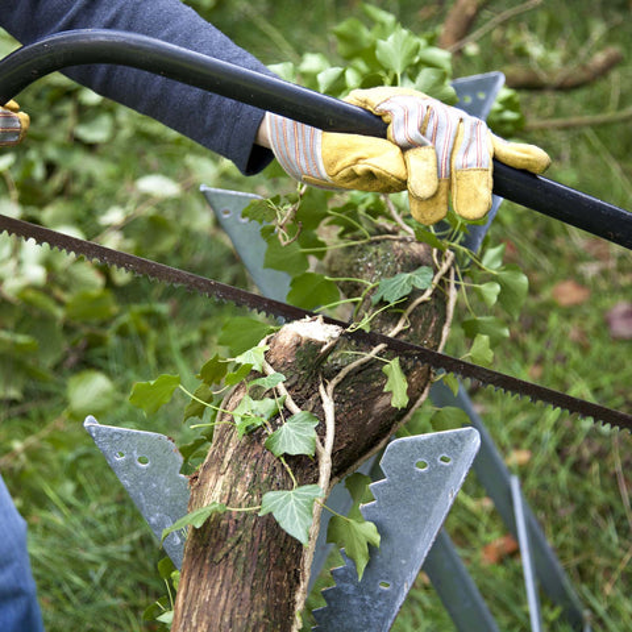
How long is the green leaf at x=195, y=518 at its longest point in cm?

5.2

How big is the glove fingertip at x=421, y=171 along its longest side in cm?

4.3

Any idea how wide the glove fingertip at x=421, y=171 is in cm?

2.4

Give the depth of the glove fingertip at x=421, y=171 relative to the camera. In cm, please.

99.7

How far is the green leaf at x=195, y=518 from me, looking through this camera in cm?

92.5

